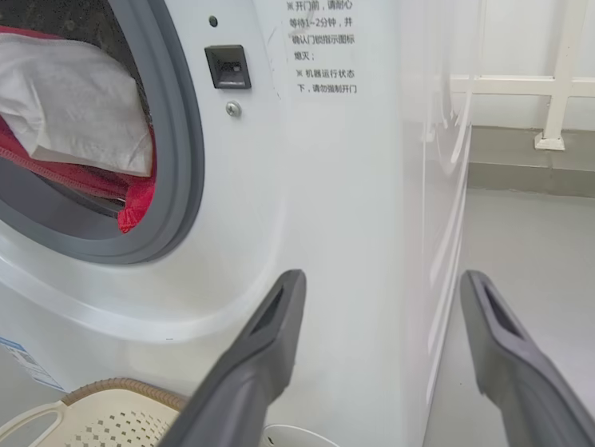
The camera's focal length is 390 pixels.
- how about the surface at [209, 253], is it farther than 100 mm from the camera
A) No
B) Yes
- B) Yes
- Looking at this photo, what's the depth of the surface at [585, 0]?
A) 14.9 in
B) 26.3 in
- B) 26.3 in
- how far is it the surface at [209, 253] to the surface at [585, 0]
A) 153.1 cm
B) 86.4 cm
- B) 86.4 cm
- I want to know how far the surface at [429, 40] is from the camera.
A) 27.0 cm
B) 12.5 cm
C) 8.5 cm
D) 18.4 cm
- D) 18.4 cm
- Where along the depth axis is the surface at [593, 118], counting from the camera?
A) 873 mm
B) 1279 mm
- A) 873 mm
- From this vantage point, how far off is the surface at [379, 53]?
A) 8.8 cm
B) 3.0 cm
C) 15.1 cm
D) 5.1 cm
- C) 15.1 cm
